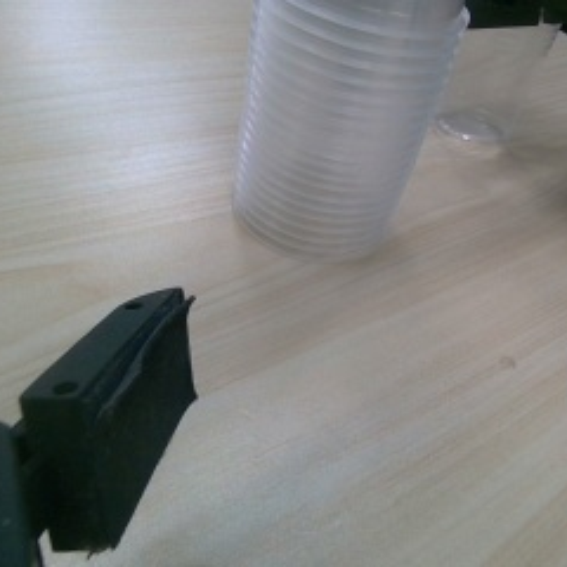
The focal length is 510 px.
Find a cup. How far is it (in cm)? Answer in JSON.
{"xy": [348, 57], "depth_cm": 15.0}
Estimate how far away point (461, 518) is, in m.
0.15
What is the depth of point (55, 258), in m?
0.18
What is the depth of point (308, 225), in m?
0.20
